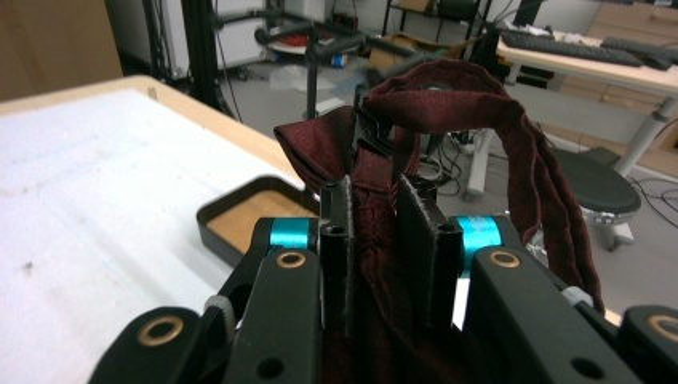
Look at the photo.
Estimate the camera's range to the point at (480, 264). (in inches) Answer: Approx. 2.7 in
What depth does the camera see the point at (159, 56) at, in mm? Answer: Approx. 1134 mm
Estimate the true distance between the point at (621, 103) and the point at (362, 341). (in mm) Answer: Approx. 2233 mm
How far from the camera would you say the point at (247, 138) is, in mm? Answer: Approx. 515 mm
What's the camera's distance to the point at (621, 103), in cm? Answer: Approx. 173.9 cm
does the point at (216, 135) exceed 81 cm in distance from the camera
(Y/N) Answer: N
